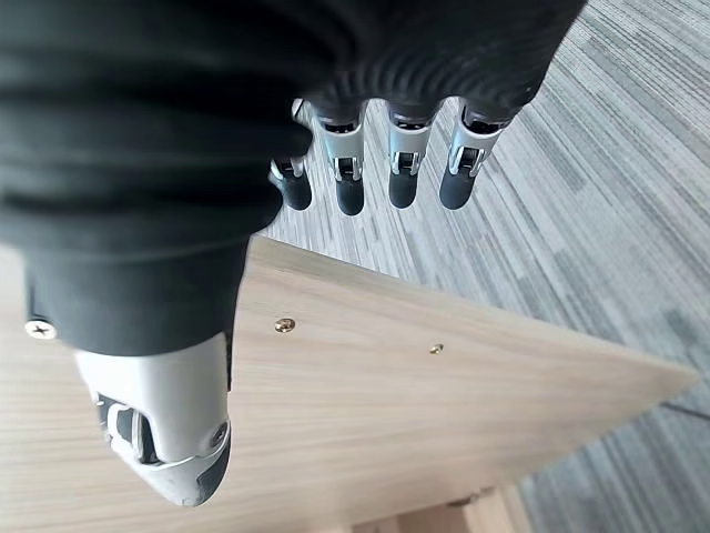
1. Which sits in front relative to the camera, pixel [48, 482] or pixel [637, 449]?
pixel [48, 482]
2. farther from camera: pixel [450, 312] or pixel [614, 305]?
pixel [614, 305]
3. Between pixel [321, 68] and pixel [565, 359], what's closest to the camera?
pixel [321, 68]
4. Quick sanity check: pixel [653, 435] more than 1 m out from the camera?
no
5. Measure how far pixel [614, 305] and pixel [637, 449] are from each other.
0.246 m
6. what is distance between pixel [321, 68] and pixel [565, 359]
0.225 m
